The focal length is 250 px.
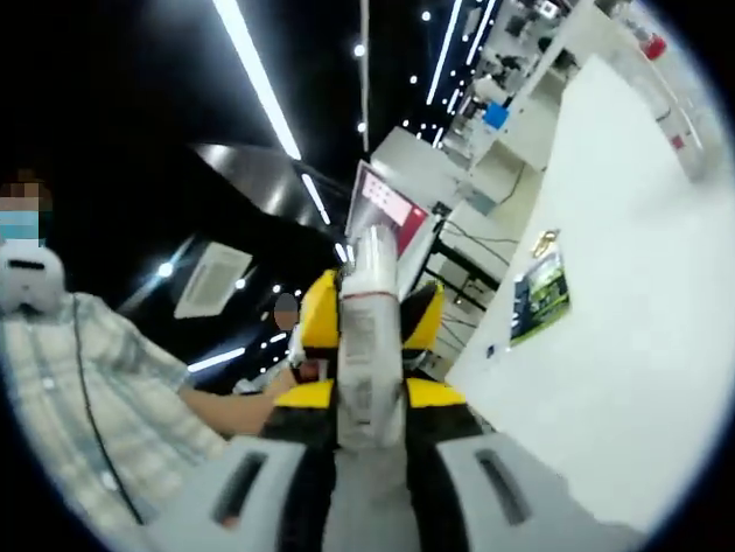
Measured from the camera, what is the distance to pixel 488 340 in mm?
380

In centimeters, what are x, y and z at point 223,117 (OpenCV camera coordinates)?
(-128.6, -140.5, 154.8)

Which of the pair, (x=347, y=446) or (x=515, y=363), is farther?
(x=515, y=363)

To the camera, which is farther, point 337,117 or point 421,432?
point 337,117

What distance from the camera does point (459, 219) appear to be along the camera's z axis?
1.918 meters

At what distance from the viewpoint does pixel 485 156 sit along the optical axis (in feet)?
9.828

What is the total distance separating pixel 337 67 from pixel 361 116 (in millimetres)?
1185

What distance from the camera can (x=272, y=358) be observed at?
556.7cm

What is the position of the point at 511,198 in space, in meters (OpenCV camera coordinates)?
(2.043, -1.092, 2.917)

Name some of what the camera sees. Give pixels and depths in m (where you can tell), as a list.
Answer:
- red-capped bottles [656,48]
- packet [536,298]: 0.306 m

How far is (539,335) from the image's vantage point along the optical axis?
0.255 metres

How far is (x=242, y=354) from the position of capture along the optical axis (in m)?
4.768

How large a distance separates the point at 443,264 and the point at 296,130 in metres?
2.389

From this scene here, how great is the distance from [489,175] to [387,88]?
2356 millimetres

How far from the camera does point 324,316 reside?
0.378 ft

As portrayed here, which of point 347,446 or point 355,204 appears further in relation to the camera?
point 355,204

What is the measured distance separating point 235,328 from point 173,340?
4.967 ft

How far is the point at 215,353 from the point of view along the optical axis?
3.798m
